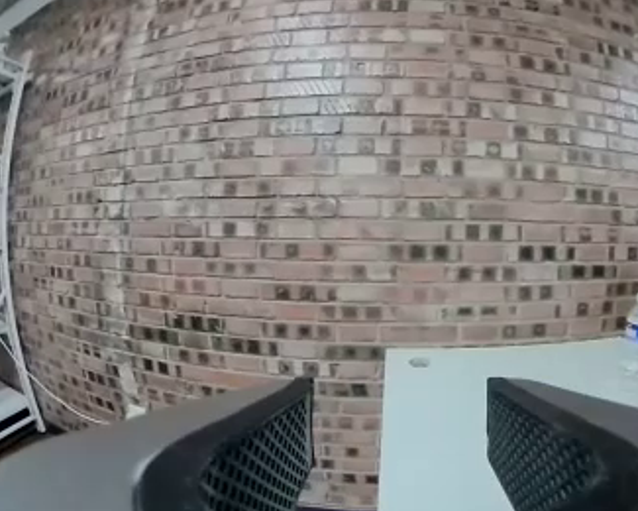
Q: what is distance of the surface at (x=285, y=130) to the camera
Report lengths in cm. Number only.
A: 84
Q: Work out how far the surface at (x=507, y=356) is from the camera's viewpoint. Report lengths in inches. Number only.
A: 26
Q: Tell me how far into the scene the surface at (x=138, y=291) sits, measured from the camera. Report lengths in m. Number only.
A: 1.01
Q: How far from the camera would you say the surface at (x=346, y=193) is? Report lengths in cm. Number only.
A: 81
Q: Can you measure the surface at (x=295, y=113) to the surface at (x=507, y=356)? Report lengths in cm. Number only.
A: 92
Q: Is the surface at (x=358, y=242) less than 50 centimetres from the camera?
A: Nope.
